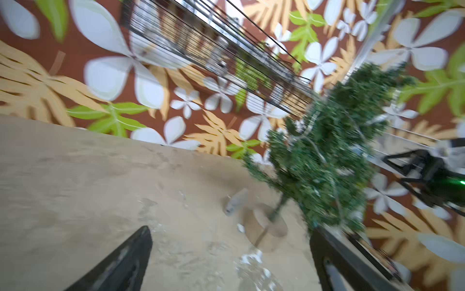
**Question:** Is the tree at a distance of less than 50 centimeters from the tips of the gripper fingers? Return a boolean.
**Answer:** True

